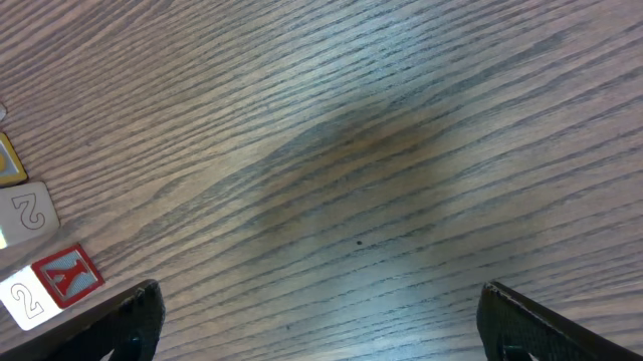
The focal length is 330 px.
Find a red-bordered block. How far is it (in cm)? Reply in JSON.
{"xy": [65, 271], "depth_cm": 18.1}
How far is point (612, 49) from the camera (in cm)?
13.3
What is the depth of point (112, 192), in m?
0.185
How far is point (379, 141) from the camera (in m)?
0.155
